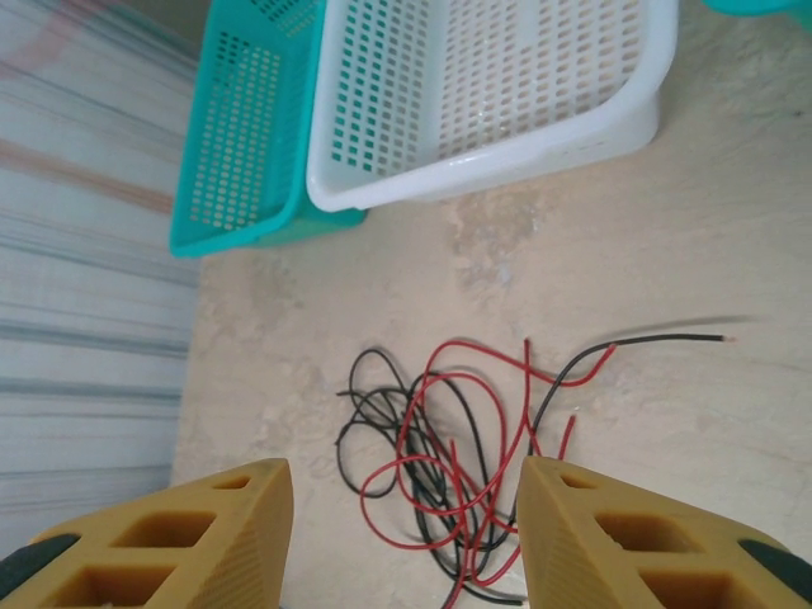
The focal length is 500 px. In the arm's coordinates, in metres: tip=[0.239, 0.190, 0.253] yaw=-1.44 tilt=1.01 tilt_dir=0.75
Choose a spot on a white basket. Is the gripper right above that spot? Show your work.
White basket: at (447, 98)
Going straight down, the gripper lands at: (722, 462)
Offset right in the image ≈ -0.160 m
Offset up in the image ≈ 0.305 m
Image right, in the arm's axes = (cos(yaw), sin(yaw)) = (cos(-1.44), sin(-1.44)) = (0.130, -0.991)
Image up, in the arm's axes = (-sin(yaw), cos(yaw)) = (0.991, 0.130)
Move = offset right × image right + offset up × image up = -0.160 × (0.130, -0.991) + 0.305 × (0.991, 0.130) = (0.281, 0.198) m
Goal = tip + move = (0.239, 0.190) + (0.281, 0.198) = (0.520, 0.388) m
Length of the move = √(0.281² + 0.198²) = 0.344 m
Lined up (within 0.02 m)? 0.344 ≥ 0.02, so no
